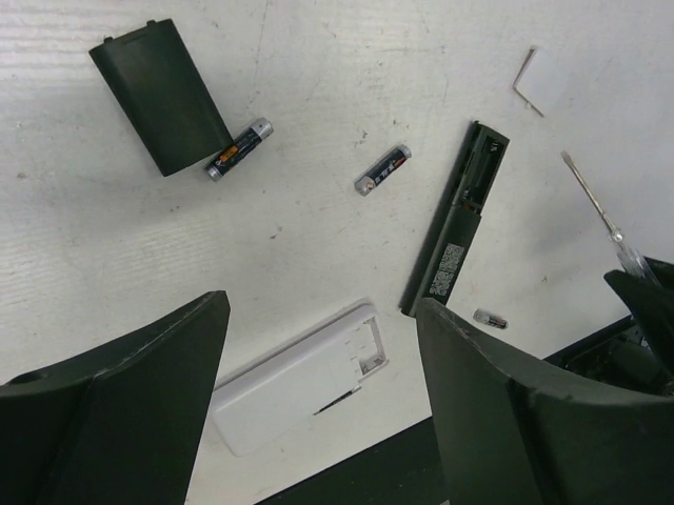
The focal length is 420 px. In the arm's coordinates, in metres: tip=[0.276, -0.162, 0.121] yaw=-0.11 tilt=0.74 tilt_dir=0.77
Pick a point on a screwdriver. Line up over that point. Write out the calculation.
Screwdriver: at (630, 258)
Where the gripper would land: (235, 231)
Offset right in the image ≈ 0.244 m
Offset up in the image ≈ -0.028 m
Image right, in the arm's axes = (cos(yaw), sin(yaw)) = (cos(-0.11), sin(-0.11)) = (0.994, -0.110)
Image up, in the arm's axes = (-sin(yaw), cos(yaw)) = (0.110, 0.994)
Move = offset right × image right + offset up × image up = 0.244 × (0.994, -0.110) + (-0.028) × (0.110, 0.994) = (0.239, -0.055) m
Target = tip + move = (0.276, -0.162) + (0.239, -0.055) = (0.515, -0.217) m
Length of the move = √(0.239² + (-0.055)²) = 0.245 m
Already lined up (within 0.02 m)? 0.245 ≥ 0.02, so no
